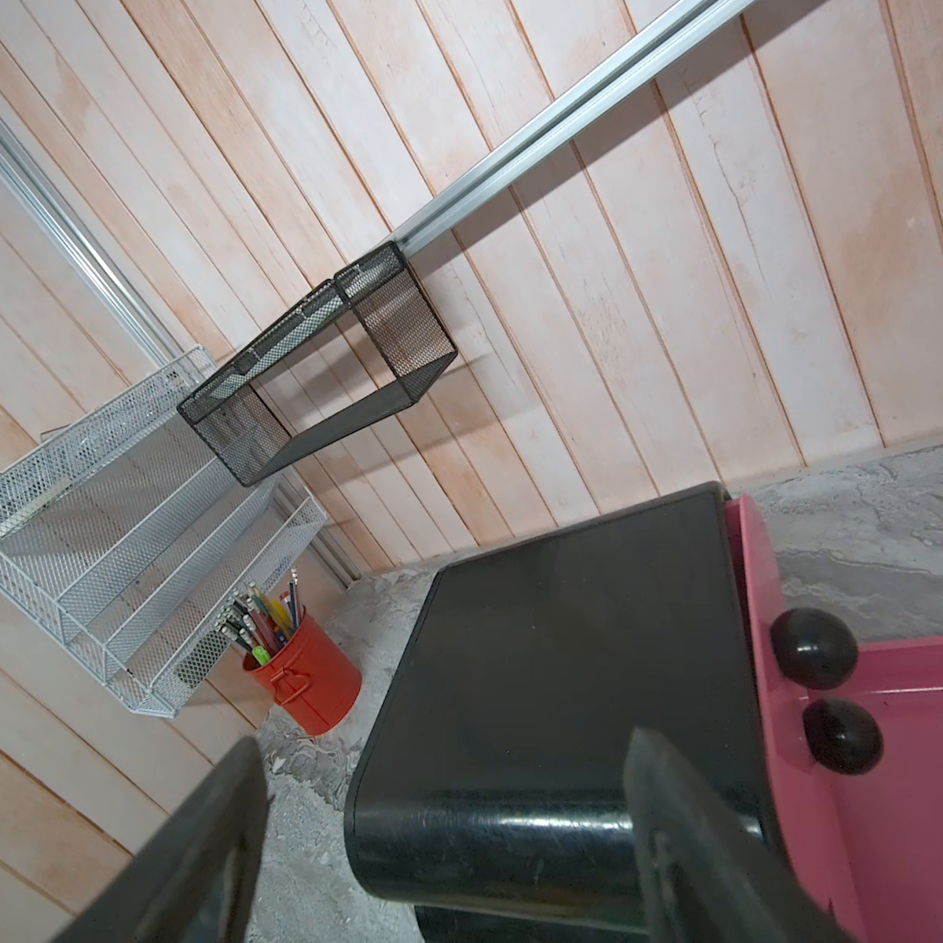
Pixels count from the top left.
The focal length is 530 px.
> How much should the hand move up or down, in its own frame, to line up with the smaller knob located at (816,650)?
0.070 meters down
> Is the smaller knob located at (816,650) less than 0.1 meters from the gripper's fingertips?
No
